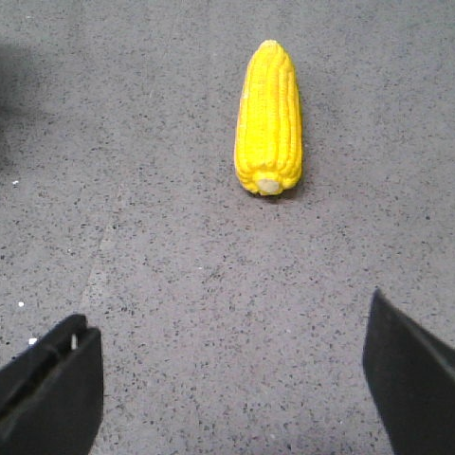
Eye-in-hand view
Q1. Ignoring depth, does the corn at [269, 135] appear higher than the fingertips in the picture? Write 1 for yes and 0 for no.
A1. 1

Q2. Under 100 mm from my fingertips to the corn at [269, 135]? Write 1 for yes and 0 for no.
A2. 0

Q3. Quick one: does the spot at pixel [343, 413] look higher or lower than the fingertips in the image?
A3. lower

